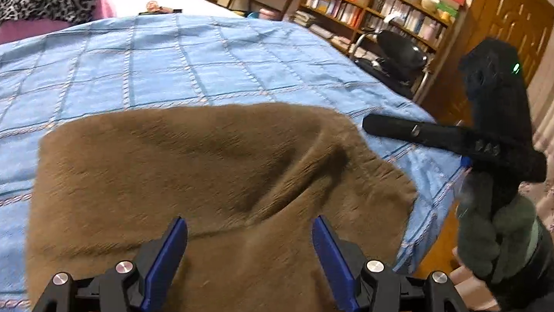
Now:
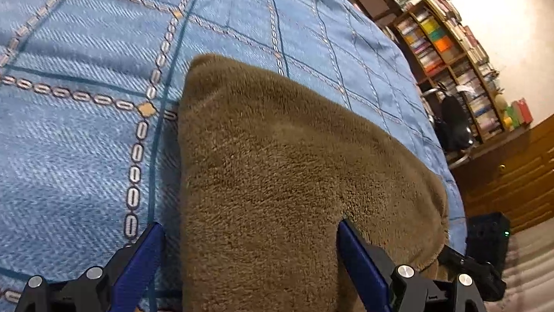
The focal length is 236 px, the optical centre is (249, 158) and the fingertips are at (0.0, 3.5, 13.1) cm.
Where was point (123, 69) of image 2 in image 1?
[23, 178]
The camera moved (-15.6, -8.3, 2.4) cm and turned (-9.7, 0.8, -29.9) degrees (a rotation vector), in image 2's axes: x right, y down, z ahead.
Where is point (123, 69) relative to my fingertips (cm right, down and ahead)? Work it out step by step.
Same point in image 1: (23, 178)
Lens distortion: too large to triangulate
Depth ~ 15.4 cm
Right of the camera ~ -9.7 cm
Down from the camera ~ -6.8 cm
Offset = (right, down, depth) - fingertips = (-9.7, -6.8, 15.4) - (0.0, 3.5, 13.1) = (-9.7, -10.3, 2.3) cm
Between the fingers? no
